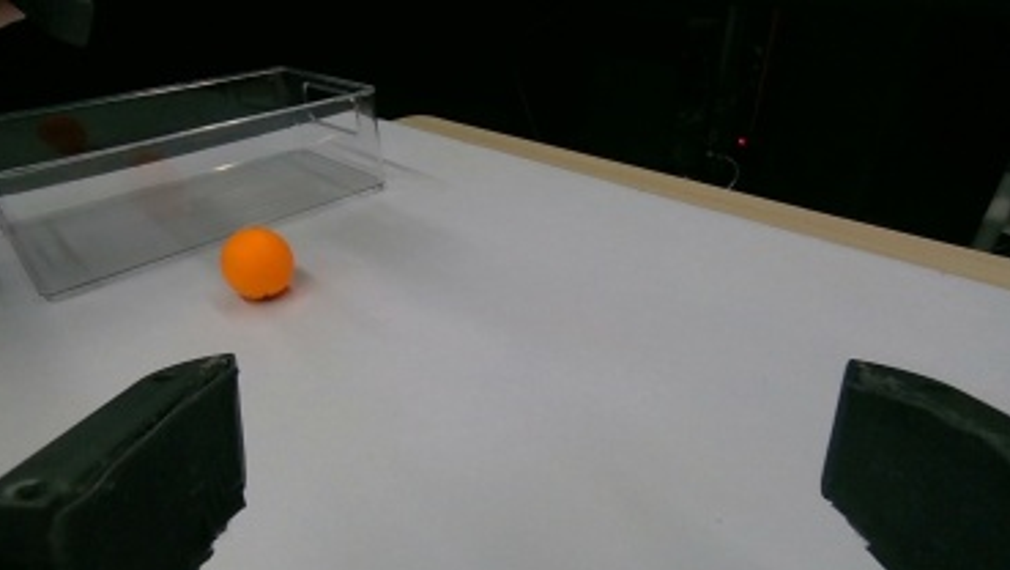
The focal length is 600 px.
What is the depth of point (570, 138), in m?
1.561
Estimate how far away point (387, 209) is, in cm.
44.5
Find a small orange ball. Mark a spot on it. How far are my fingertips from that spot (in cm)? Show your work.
Where the fingertips would meet: pixel (519, 375), depth ≈ 11.2 cm
Small orange ball: pixel (258, 261), depth ≈ 32.1 cm
Forward = object depth - fingertip depth = 32.1 - 11.2 = 20.9 cm
Right of the fingertips ≈ -12.4 cm
Down from the fingertips ≈ -4.6 cm
Total distance = √(forward² + right² + down²) = √(20.9² + (-12.4)² + (-4.6)²) = 24.7 cm
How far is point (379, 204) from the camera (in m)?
0.452
